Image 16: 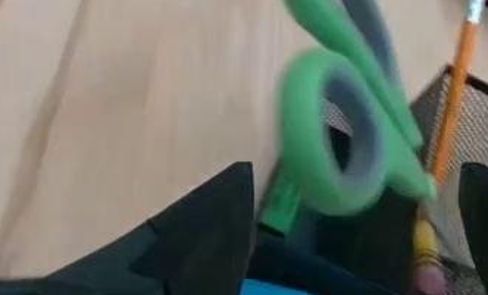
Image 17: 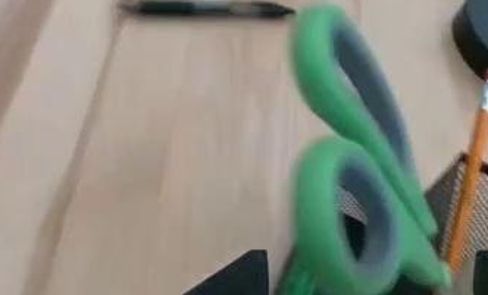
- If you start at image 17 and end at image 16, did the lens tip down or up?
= down
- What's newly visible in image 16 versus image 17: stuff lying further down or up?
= down
